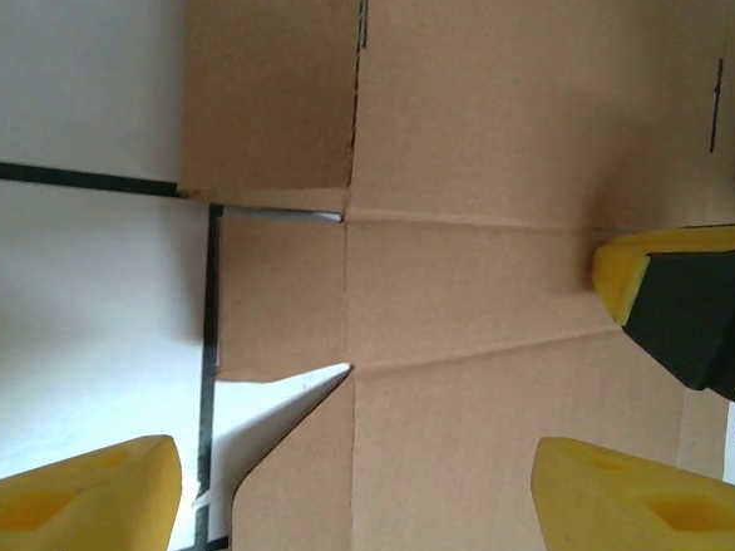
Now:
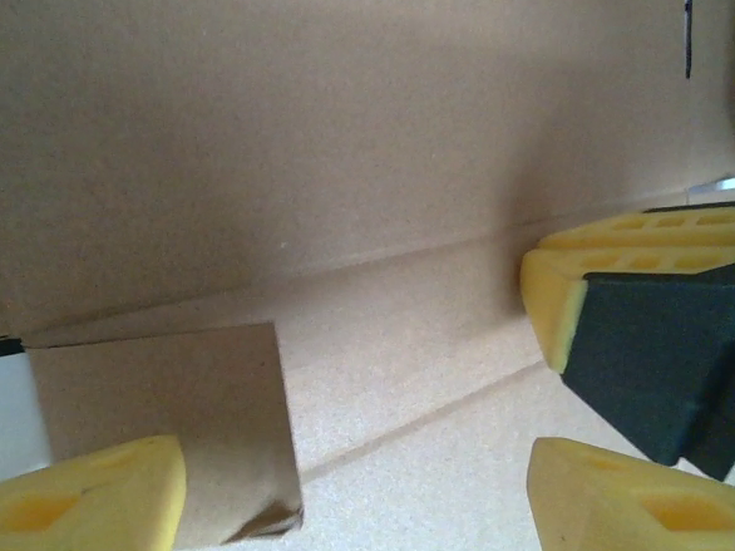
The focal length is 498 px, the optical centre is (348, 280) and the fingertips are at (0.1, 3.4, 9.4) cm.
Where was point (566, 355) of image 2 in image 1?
[628, 312]
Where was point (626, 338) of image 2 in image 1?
[674, 297]
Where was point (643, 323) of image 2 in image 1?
[687, 287]
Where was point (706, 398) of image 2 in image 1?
[729, 335]
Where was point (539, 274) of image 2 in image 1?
[610, 255]
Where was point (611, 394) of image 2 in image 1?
[659, 339]
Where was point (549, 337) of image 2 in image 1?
[616, 299]
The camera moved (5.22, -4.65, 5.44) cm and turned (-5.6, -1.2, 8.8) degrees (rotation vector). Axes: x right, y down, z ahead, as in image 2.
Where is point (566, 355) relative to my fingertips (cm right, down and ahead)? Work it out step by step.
In image 1: (628, 312)
Lens distortion: small
With the camera's turn undone = (628, 312) rotated by (5.6, 1.2, -8.8) degrees = (641, 219)
Parallax in y = 219 - 355 = -136 px
Pixels from centre = 219 - 280 = -61 px
Depth = (focal length * move down - pixels from centre * move ahead) / parallax = (498 * (-4.65) - (-61) * 5.44) / (-136) = (-2315.7 - (-331.84)) / (-136) = -1983.86 / (-136) = 14.6 cm
Right of the camera = (x - centre x) * depth / focal length = (566 - 348) * 14.6 / 498 = 6.4 cm
Down from the camera = (y - centre y) * depth / focal length = (355 - 280) * 14.6 / 498 = 2.2 cm
Offset = (right, down, depth) - fingertips = (6.4, 2.2, 14.6) - (0.1, 3.4, 9.4) = (6.3, -1.2, 5.2) cm
Would the fingertips close on that exact spot? no
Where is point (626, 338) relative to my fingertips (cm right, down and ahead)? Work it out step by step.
In image 1: (674, 297)
Lens distortion: small
With the camera's turn undone = (674, 297) rotated by (5.6, 1.2, -8.8) degrees = (686, 196)
Parallax in y = 196 - 338 = -142 px
Pixels from centre = 196 - 280 = -84 px
Depth = (focal length * move down - pixels from centre * move ahead) / parallax = (498 * (-4.65) - (-84) * 5.44) / (-142) = (-2315.7 - (-456.96)) / (-142) = -1858.74 / (-142) = 13.1 cm
Right of the camera = (x - centre x) * depth / focal length = (626 - 348) * 13.1 / 498 = 7.3 cm
Down from the camera = (y - centre y) * depth / focal length = (338 - 280) * 13.1 / 498 = 1.5 cm
Offset = (right, down, depth) - fingertips = (7.3, 1.5, 13.1) - (0.1, 3.4, 9.4) = (7.2, -1.9, 3.7) cm
Would the fingertips close on that exact spot? no
